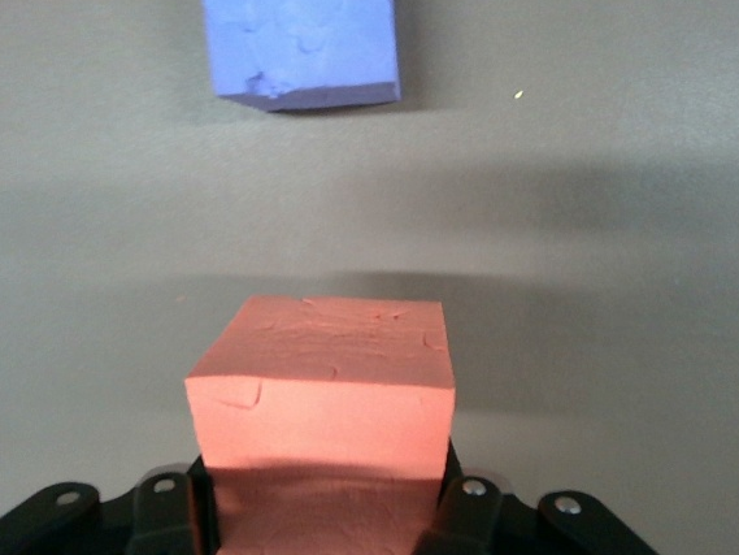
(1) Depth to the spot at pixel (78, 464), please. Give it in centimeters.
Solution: 27.2 cm
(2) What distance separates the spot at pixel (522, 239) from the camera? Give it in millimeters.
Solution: 226 mm
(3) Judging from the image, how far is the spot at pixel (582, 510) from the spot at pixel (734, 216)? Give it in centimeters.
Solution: 17.5 cm
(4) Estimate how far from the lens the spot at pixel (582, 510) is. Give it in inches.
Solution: 4.2 in
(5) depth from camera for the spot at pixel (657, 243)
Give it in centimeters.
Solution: 22.1 cm
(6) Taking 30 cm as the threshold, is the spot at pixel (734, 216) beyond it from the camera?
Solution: no
